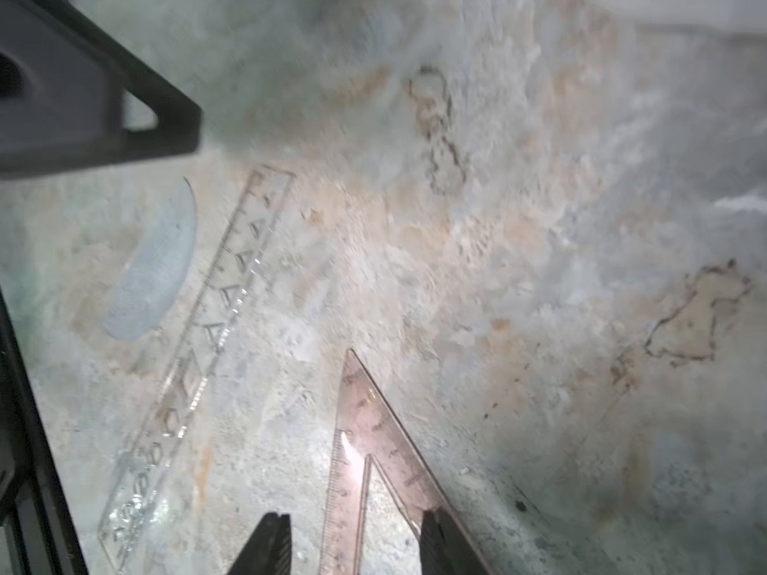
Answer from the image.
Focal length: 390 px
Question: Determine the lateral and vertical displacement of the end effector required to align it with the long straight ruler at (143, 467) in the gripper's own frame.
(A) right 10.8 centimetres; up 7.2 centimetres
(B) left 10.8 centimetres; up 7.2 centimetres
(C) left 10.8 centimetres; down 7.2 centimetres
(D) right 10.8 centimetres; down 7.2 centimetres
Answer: (C) left 10.8 centimetres; down 7.2 centimetres

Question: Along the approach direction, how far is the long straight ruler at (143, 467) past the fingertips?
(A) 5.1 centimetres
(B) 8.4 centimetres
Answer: (B) 8.4 centimetres

